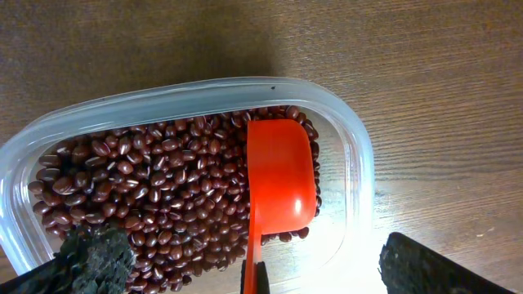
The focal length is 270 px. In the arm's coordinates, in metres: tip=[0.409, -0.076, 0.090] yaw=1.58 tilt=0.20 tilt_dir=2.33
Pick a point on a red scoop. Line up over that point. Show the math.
Red scoop: pixel (279, 176)
Where the gripper would land: (245, 184)
Error right in the image ≈ 0.014 m
Error up in the image ≈ 0.012 m
Image right, in the arm's axes = (cos(yaw), sin(yaw)) = (cos(1.58), sin(1.58)) = (-0.009, 1.000)
Image up, in the arm's axes = (-sin(yaw), cos(yaw)) = (-1.000, -0.009)
Move = error right × image right + error up × image up = 0.014 × (-0.009, 1.000) + 0.012 × (-1.000, -0.009) = (-0.012, 0.014) m
New position = tip + move = (0.409, -0.076) + (-0.012, 0.014) = (0.397, -0.062) m
Distance to move = √((-0.012)² + 0.014²) = 0.018 m
Lined up already (within 0.02 m)? 0.018 < 0.02, so yes
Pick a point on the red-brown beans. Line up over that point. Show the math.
Red-brown beans: pixel (147, 188)
Where the gripper would land: (245, 184)
Error right in the image ≈ -0.048 m
Error up in the image ≈ 0.004 m
Image right, in the arm's axes = (cos(yaw), sin(yaw)) = (cos(1.58), sin(1.58)) = (-0.009, 1.000)
Image up, in the arm's axes = (-sin(yaw), cos(yaw)) = (-1.000, -0.009)
Move = error right × image right + error up × image up = -0.048 × (-0.009, 1.000) + 0.004 × (-1.000, -0.009) = (-0.004, -0.048) m
New position = tip + move = (0.409, -0.076) + (-0.004, -0.048) = (0.405, -0.124) m
Distance to move = √((-0.004)² + (-0.048)²) = 0.048 m
Lined up already (within 0.02 m)? 0.048 ≥ 0.02, so no
